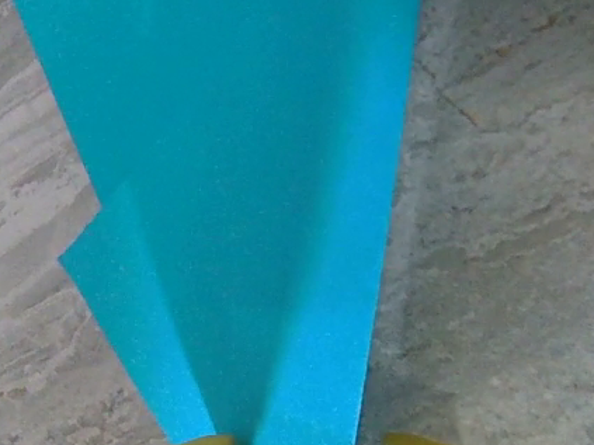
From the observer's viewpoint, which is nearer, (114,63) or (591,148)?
(591,148)

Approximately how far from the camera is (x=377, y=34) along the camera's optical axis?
0.321 feet

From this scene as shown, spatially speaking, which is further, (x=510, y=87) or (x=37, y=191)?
(x=37, y=191)

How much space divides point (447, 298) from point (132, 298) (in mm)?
63

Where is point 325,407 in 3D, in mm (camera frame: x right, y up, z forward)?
(5, -34, 100)

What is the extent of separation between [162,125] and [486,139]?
62 millimetres

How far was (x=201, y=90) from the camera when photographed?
109 millimetres

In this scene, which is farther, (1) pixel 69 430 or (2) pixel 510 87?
(1) pixel 69 430

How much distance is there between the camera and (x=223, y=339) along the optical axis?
0.11 m

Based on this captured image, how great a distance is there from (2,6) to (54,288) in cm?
6.4

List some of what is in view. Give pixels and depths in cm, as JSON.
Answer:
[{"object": "paper", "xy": [249, 132], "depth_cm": 10.5}]

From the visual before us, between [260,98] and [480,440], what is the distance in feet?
0.24

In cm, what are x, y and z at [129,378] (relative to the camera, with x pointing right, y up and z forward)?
(-3.5, -3.3, 11.4)

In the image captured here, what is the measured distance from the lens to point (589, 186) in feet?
0.29

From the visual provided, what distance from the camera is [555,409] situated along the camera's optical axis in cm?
8.9

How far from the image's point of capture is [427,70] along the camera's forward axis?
9.6cm

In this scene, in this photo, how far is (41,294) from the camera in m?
0.12

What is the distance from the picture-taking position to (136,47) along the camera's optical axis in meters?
0.11
